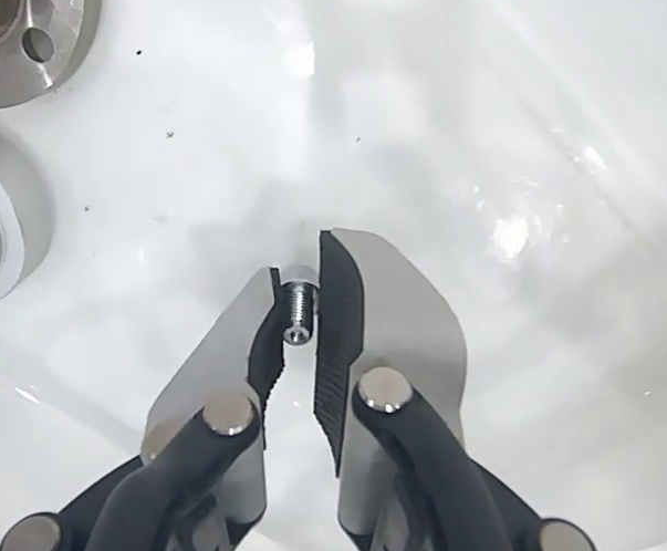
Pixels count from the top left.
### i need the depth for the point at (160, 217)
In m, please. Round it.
0.15 metres

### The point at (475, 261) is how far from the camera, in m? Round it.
0.15 metres

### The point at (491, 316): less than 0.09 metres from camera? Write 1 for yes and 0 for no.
0

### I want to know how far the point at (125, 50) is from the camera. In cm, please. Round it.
12 centimetres

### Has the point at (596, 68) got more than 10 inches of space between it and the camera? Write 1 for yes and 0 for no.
0

